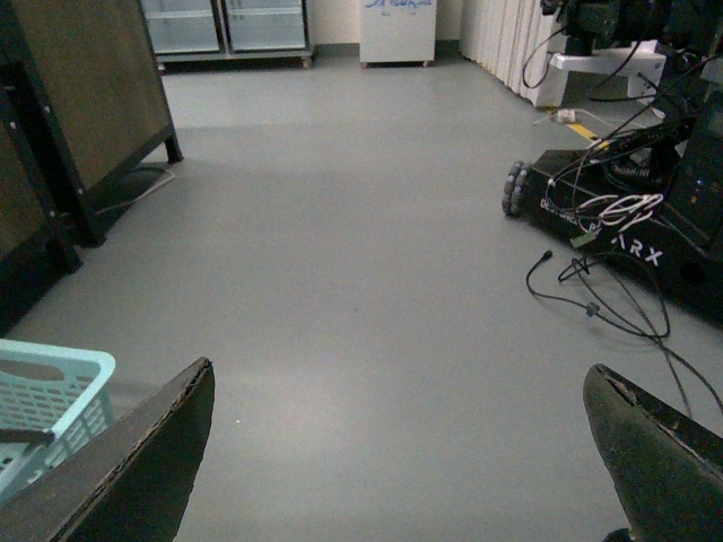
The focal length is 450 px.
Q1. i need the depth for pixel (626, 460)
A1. 8.6 cm

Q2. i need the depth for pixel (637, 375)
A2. 80.6 cm

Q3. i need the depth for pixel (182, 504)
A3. 8.6 cm

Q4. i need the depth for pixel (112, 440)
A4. 7.2 cm

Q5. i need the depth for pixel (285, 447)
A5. 69.8 cm

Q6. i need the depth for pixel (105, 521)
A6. 6.4 cm

